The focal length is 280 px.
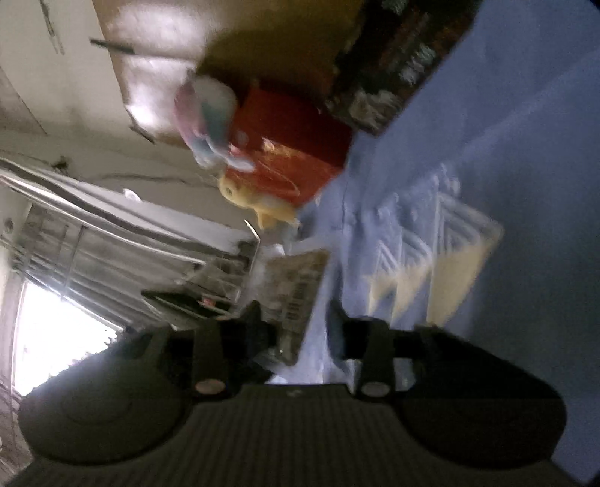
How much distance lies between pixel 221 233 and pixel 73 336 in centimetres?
173.6

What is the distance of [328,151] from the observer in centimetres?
44.2

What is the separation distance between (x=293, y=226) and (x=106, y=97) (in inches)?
23.96

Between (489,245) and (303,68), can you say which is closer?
(489,245)

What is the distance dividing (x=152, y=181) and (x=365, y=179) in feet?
2.494

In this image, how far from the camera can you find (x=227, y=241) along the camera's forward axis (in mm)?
1025

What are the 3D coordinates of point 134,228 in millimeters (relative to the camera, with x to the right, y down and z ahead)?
(-682, -54, 1076)

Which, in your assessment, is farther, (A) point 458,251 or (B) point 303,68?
(B) point 303,68

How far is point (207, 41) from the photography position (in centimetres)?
36.5

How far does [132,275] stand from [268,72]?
187.5 cm

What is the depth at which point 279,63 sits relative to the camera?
1.299 feet

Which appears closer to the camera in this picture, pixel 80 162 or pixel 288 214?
pixel 288 214

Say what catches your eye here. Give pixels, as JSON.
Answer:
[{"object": "blurred packet", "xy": [296, 292]}]

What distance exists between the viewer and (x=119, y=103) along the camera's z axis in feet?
1.841

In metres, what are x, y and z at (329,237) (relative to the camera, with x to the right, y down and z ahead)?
(0.050, -0.005, 0.374)

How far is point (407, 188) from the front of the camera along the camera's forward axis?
20.6 cm

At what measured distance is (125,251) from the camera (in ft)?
6.032

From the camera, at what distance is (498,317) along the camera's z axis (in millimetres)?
93
